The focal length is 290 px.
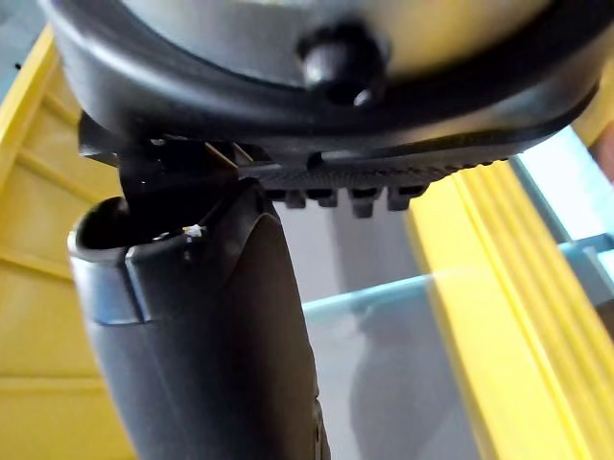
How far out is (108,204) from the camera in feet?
0.227

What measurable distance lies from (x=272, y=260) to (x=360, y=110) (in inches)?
1.52

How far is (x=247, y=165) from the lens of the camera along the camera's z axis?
7.3 centimetres

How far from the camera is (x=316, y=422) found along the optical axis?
88mm

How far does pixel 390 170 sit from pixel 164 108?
5.5 centimetres

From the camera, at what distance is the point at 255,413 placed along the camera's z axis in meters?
0.064

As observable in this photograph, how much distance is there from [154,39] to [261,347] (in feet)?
0.201

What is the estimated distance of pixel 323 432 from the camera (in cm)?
10.6

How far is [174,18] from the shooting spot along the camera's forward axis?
46 millimetres

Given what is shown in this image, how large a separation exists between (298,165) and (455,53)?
39 mm

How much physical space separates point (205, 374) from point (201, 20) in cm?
6.2

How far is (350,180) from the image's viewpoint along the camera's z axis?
83 mm

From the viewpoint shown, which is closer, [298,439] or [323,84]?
[323,84]

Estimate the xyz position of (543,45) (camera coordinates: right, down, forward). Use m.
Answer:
(0.041, -0.034, 0.051)

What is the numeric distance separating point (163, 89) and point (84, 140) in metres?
0.035

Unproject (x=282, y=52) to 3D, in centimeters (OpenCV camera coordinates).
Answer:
(-0.5, -3.0, 4.7)

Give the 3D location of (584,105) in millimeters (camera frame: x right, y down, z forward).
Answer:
(62, -29, 65)

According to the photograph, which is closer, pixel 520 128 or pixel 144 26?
pixel 144 26

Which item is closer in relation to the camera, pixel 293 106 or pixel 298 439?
pixel 293 106

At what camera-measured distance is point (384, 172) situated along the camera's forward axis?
0.079m

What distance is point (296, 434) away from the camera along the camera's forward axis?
0.249ft
